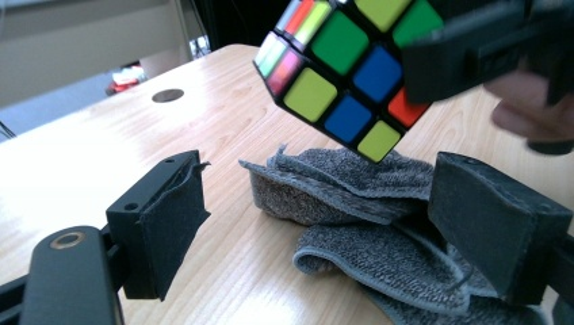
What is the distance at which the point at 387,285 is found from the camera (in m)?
0.17

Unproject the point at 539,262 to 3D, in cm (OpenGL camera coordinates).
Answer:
(5.6, -2.2, -6.5)

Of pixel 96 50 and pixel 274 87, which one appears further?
pixel 96 50

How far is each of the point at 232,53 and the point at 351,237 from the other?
1.675 feet

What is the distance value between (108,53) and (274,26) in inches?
33.70

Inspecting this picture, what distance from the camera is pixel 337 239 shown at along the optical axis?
0.653 ft

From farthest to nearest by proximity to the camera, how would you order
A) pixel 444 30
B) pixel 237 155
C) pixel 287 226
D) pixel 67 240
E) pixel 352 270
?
pixel 237 155 > pixel 287 226 > pixel 352 270 > pixel 444 30 > pixel 67 240

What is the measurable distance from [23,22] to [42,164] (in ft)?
4.22

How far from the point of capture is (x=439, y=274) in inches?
6.95

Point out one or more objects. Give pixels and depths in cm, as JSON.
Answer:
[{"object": "cube", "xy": [339, 68], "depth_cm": 10.0}]

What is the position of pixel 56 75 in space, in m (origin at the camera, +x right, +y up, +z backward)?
(-1.044, 0.395, -1.319)

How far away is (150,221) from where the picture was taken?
70 mm

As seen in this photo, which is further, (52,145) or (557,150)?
(52,145)

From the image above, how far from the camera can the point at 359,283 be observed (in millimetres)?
202

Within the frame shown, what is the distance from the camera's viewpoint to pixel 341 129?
0.11 m

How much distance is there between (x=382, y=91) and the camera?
0.11 meters

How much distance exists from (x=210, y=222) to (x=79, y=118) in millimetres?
304

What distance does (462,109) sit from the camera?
1.246ft
